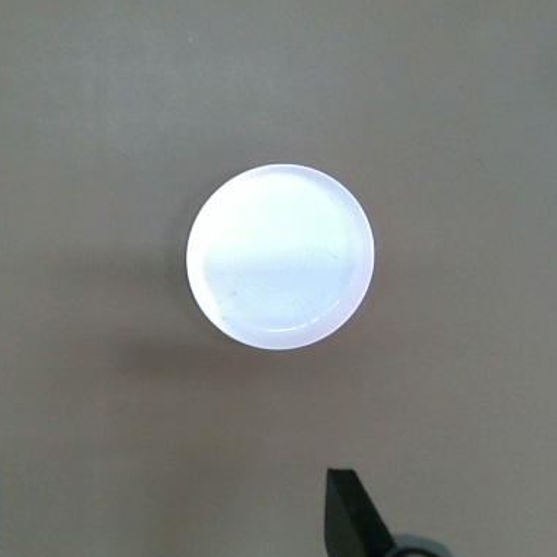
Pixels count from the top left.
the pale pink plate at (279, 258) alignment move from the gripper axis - 92 mm to the right and 32 mm up
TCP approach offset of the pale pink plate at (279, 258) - 408 mm
